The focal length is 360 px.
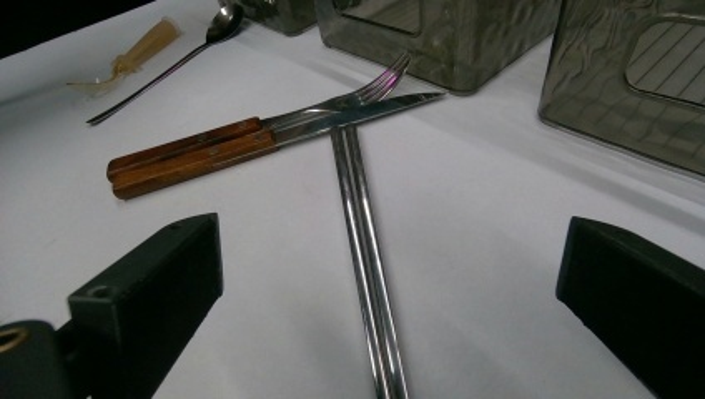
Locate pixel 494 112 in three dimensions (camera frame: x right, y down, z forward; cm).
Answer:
(8.2, -5.0, 20.9)

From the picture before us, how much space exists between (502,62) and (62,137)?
1.079 feet

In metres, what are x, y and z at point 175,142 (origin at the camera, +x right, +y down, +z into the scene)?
(-0.111, -0.036, 0.225)

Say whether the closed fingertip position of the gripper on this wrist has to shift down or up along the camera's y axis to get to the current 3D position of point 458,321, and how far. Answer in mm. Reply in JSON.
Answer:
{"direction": "down", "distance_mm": 38}

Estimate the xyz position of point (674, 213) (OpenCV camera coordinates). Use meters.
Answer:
(0.130, 0.006, 0.145)

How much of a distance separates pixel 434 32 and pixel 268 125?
114 mm

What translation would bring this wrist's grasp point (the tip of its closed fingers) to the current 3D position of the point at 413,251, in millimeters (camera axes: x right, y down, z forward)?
(17, 16, 42)

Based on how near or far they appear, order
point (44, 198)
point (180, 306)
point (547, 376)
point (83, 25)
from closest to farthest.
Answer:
1. point (180, 306)
2. point (547, 376)
3. point (44, 198)
4. point (83, 25)

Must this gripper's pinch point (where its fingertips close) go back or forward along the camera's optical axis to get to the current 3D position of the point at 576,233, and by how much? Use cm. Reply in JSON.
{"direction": "back", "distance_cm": 2.9}

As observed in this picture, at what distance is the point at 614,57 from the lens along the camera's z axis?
15.4 cm

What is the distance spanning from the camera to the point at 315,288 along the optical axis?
150mm

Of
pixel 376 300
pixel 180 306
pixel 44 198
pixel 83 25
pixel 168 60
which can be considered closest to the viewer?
pixel 180 306

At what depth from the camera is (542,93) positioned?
0.619 ft

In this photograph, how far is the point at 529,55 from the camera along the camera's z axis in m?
0.241

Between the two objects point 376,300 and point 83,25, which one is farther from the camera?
point 83,25

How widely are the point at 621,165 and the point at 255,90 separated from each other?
0.772 ft

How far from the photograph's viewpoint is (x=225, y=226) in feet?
0.602

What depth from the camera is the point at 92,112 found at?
301 millimetres

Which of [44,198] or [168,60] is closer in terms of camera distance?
[44,198]

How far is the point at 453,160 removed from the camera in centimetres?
18.7

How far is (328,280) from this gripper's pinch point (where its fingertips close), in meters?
0.051

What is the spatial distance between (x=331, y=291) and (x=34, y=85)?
16.11 inches

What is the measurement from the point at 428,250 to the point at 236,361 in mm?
87

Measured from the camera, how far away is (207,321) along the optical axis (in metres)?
0.148

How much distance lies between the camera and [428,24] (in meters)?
0.208

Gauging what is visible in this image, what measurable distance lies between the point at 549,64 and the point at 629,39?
35mm
